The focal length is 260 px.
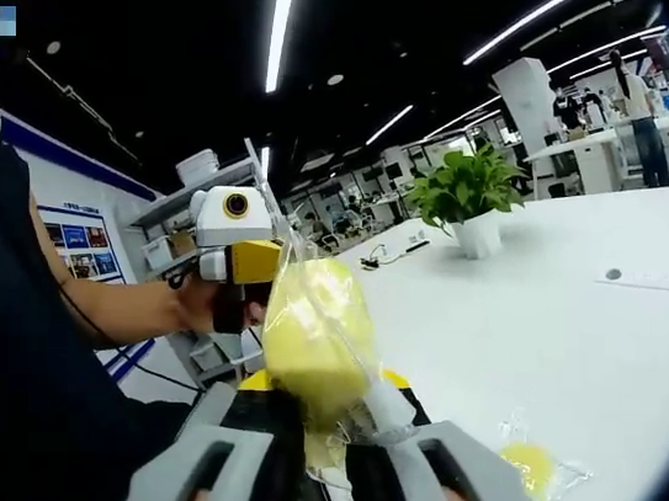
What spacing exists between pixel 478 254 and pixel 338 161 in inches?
223.72

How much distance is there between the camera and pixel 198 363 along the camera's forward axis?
7.171 feet

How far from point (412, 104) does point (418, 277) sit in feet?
16.883

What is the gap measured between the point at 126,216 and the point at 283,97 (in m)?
2.512

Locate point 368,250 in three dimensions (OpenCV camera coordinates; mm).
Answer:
(205, 0, 1535)

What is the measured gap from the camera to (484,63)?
3.394 meters

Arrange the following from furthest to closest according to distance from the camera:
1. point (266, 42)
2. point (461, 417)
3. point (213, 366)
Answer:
point (213, 366) → point (266, 42) → point (461, 417)

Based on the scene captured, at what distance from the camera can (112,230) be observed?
5.621ft

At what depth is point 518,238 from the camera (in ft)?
2.229

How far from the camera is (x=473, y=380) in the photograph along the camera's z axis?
0.312m

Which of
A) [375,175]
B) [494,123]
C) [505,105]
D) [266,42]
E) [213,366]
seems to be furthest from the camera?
[375,175]

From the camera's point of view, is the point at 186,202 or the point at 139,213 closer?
the point at 139,213

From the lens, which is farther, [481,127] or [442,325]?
[481,127]

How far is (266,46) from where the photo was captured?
6.023 feet

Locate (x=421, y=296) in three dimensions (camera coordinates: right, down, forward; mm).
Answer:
(238, 123, 670)

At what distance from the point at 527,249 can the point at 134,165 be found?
3.764 meters

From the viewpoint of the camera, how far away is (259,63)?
2144mm

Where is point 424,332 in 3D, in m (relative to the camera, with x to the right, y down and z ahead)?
(0.190, 0.173, 0.503)

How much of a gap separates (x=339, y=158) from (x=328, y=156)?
10.73 inches

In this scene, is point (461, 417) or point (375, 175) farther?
point (375, 175)

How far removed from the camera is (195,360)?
2.186 metres

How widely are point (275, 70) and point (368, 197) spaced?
4.067m

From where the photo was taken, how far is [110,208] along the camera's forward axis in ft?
5.786
